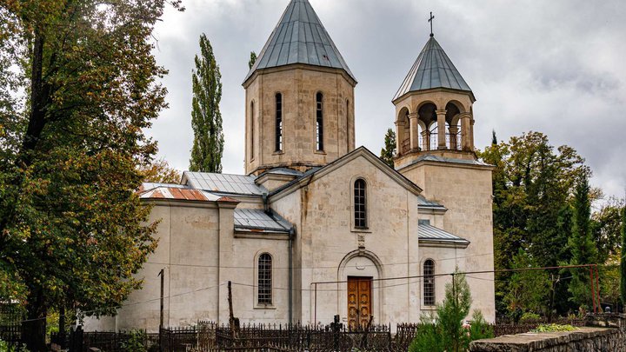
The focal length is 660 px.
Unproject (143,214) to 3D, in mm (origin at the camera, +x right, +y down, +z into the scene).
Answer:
(-4186, 947, 16359)

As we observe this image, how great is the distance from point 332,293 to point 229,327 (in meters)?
3.95

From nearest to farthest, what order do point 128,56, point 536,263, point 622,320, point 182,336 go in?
point 622,320 → point 128,56 → point 182,336 → point 536,263

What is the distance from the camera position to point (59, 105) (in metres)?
14.9

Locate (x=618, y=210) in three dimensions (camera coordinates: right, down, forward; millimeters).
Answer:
(19437, 2212, 42031)

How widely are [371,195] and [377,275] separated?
276 centimetres

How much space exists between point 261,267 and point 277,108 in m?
6.58

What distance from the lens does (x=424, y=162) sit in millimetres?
27438

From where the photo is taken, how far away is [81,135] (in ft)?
51.2

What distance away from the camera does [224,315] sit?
818 inches

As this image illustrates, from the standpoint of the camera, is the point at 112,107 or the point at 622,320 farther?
the point at 112,107

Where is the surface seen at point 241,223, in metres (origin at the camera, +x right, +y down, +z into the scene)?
(-2.39, 1.60, 22.05)

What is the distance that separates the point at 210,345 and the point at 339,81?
41.0ft

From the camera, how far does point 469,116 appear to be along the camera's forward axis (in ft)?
92.2

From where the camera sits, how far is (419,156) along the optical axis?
28.1 m

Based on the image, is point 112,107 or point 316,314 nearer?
point 112,107

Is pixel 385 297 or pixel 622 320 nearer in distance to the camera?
pixel 622 320

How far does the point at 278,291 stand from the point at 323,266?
1728 millimetres

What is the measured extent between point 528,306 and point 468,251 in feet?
30.6

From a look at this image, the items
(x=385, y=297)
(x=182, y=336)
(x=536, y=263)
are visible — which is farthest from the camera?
(x=536, y=263)

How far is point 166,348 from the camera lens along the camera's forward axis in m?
18.3

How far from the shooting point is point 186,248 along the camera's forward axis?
20.8 metres

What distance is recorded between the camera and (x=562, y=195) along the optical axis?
133 ft
